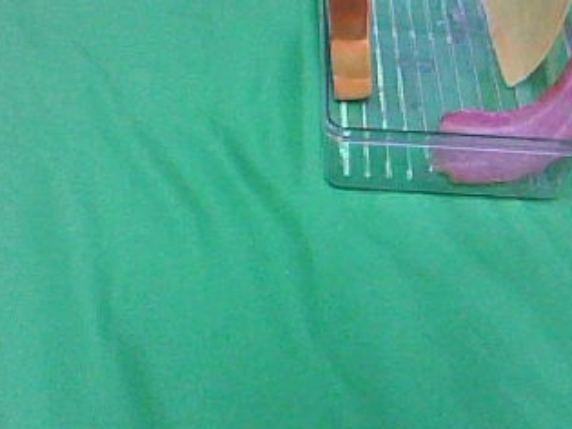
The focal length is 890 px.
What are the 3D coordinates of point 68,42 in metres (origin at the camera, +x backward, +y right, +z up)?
(-0.514, -0.127, 0.100)

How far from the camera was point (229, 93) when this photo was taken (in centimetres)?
50.1

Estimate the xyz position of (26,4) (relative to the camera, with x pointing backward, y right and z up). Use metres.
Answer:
(-0.530, -0.157, 0.127)

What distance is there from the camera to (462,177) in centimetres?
46.3

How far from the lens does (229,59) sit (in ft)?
1.70

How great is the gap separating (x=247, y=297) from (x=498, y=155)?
0.483 feet

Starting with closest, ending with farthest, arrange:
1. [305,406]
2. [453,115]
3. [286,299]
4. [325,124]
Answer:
[305,406] < [286,299] < [325,124] < [453,115]

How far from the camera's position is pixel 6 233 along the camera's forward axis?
43.1 centimetres

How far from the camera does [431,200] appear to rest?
46.5 cm

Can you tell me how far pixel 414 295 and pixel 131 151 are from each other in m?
0.16

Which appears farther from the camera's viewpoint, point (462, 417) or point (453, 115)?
point (453, 115)

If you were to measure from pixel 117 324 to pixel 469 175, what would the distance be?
0.631 feet

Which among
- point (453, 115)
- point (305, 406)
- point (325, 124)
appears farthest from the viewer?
point (453, 115)

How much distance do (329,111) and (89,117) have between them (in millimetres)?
130

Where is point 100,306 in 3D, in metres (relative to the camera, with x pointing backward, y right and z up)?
(-0.411, -0.085, -0.042)

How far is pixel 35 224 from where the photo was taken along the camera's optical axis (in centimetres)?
43.5

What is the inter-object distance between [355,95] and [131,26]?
14.2cm

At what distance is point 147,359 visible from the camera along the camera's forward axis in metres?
0.40

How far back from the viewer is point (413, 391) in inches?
15.75

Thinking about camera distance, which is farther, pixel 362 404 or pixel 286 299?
pixel 286 299

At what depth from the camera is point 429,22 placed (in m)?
0.55

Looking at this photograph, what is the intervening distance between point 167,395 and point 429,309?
128 millimetres

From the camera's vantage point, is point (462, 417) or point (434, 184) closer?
point (462, 417)
